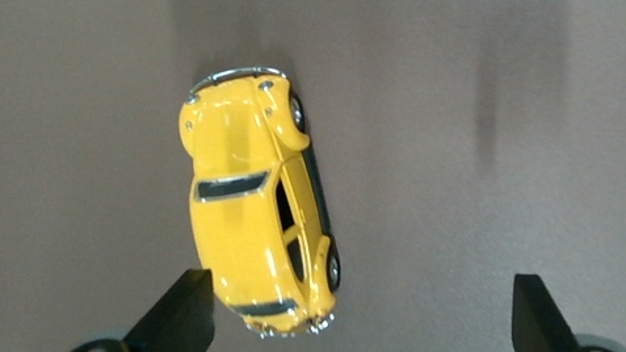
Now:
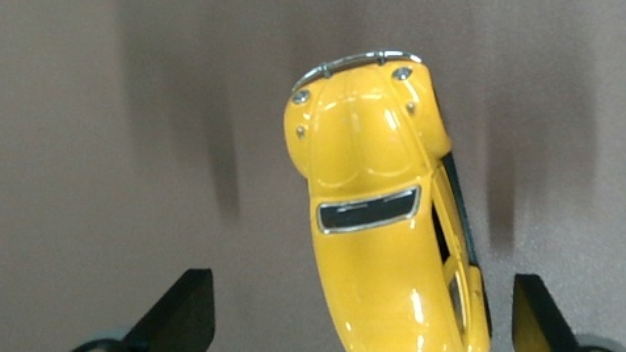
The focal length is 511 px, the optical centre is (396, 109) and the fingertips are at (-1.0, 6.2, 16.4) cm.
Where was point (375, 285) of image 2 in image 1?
[231, 241]
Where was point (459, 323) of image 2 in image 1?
[299, 274]
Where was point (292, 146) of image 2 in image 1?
[183, 135]
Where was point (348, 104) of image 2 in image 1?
[223, 106]
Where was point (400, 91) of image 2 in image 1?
[263, 99]
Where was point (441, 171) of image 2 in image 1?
[297, 158]
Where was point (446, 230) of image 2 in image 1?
[292, 204]
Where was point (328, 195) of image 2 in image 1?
[205, 173]
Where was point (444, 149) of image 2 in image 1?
[297, 143]
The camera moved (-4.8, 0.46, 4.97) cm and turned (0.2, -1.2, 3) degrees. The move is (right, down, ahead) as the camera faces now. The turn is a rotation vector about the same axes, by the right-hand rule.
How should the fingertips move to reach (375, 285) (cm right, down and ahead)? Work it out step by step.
Same point in image 1: (231, 241)
Lens distortion: small
Without the rotation = (231, 241) rotated by (-0.2, 1.2, -3) degrees = (250, 250)
Shift in x = 250 - 375 = -125 px
Pixels from centre = 250 - 396 = -146 px
Depth = (focal length * move right - pixels from centre * move ahead) / shift = (511 * (-4.8) - (-146) * 4.97) / (-125) = (-2452.8 - (-725.62)) / (-125) = -1727.18 / (-125) = 13.8 cm
Right of the camera = (x - centre x) * depth / focal length = (375 - 396) * 13.8 / 511 = -0.6 cm
Down from the camera = (y - centre y) * depth / focal length = (285 - 109) * 13.8 / 511 = 4.8 cm
Offset = (right, down, depth) - fingertips = (-0.6, 4.8, 13.8) - (-1.0, 6.2, 16.4) = (0.4, -1.4, -2.6) cm
Would the fingertips close on that exact spot? maybe
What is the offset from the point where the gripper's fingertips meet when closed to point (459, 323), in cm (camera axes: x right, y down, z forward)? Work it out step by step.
Same point in image 1: (299, 274)
Lens distortion: small
Without the rotation = (299, 274) rotated by (-0.2, 1.2, -3) degrees = (319, 280)
Shift in x = 319 - 459 = -140 px
Pixels from centre = 319 - 396 = -77 px
Depth = (focal length * move right - pixels from centre * move ahead) / shift = (511 * (-4.8) - (-77) * 4.97) / (-140) = (-2452.8 - (-382.69)) / (-140) = -2070.11 / (-140) = 14.8 cm
Right of the camera = (x - centre x) * depth / focal length = (459 - 396) * 14.8 / 511 = 1.8 cm
Down from the camera = (y - centre y) * depth / focal length = (323 - 109) * 14.8 / 511 = 6.2 cm
Offset = (right, down, depth) - fingertips = (1.8, 6.2, 14.8) - (-1.0, 6.2, 16.4) = (2.8, 0.0, -1.6) cm
Would the fingertips close on that exact spot? maybe
